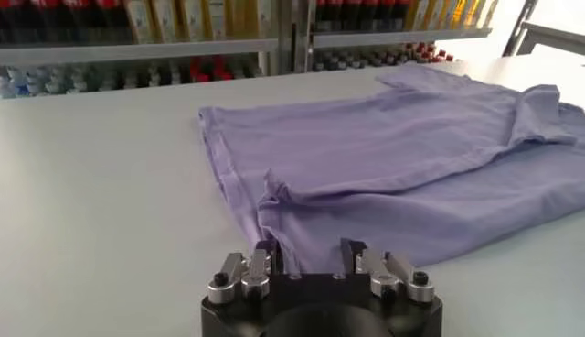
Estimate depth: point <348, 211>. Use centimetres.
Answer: 26.6 centimetres
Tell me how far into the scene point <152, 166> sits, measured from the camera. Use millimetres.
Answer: 310 millimetres
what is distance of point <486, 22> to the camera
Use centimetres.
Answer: 128.3 centimetres
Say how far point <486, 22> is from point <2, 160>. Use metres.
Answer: 1.624 metres
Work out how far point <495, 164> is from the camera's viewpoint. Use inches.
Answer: 13.5 inches
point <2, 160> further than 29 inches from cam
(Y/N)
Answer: N
